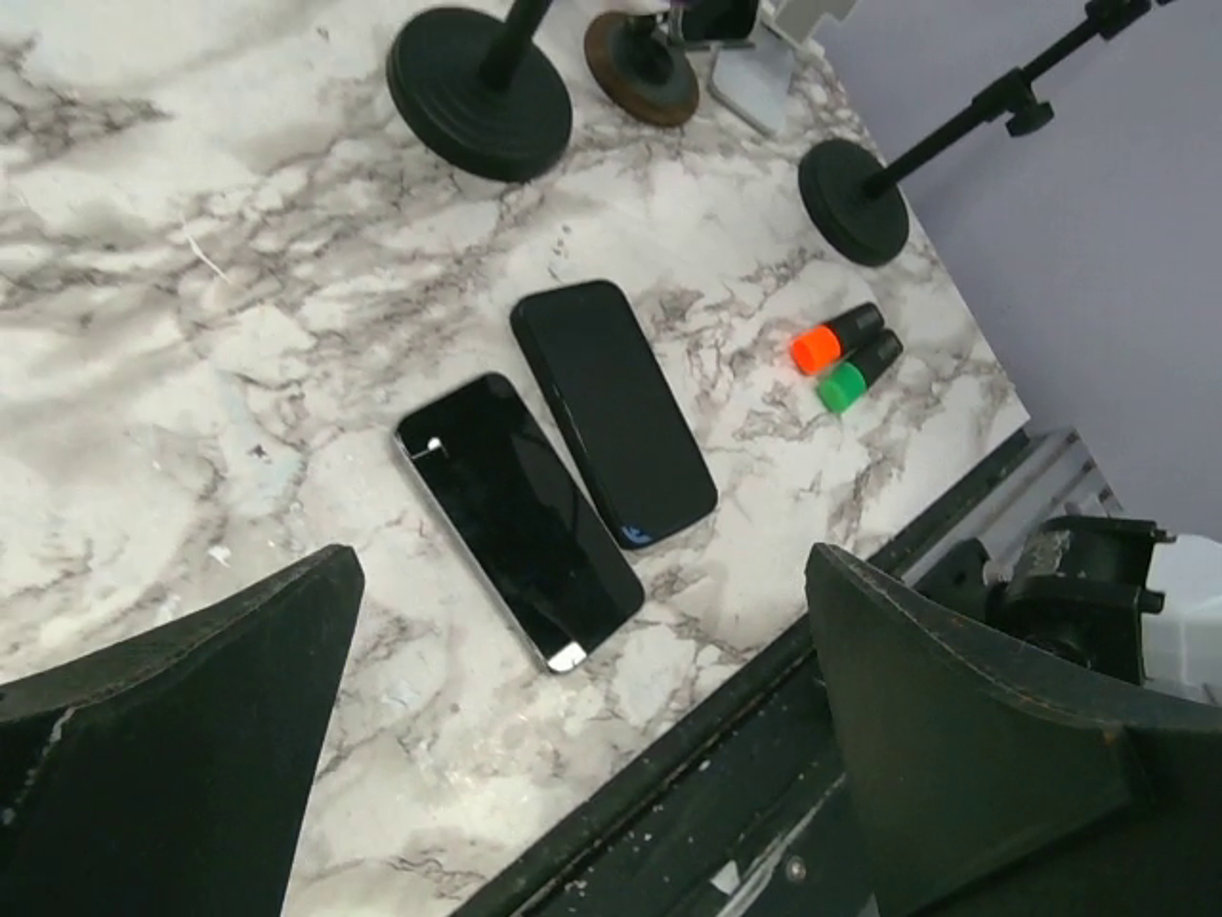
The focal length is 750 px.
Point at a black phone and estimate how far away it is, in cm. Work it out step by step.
Location: (541, 545)
Endpoints: (444, 398), (604, 640)
Apparent size = sqrt((604 - 444)^2 + (640 - 398)^2) = 290 px
Real size: about 14.2 cm
Depth = focal length * real size / apparent size = 750 * 14.2 / 290 = 36.7 cm
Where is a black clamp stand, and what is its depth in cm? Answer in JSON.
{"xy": [478, 90], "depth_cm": 42.6}
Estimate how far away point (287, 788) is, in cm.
11.5
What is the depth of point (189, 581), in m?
0.295
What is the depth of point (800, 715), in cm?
43.1
